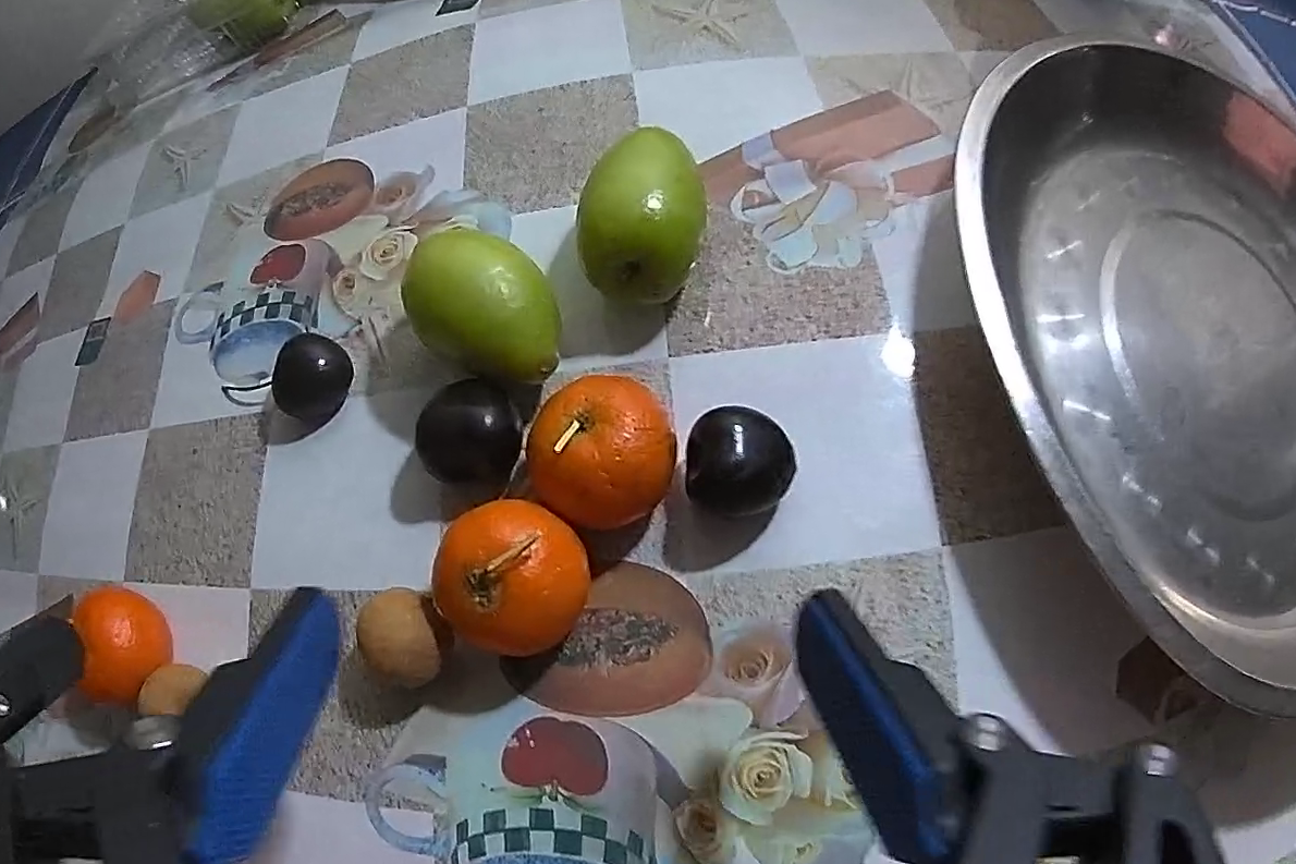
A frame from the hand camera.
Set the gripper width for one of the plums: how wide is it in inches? Approximately 1.0 in.
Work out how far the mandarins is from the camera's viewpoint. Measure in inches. Approximately 5.5 in.
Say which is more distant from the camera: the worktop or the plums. The worktop.
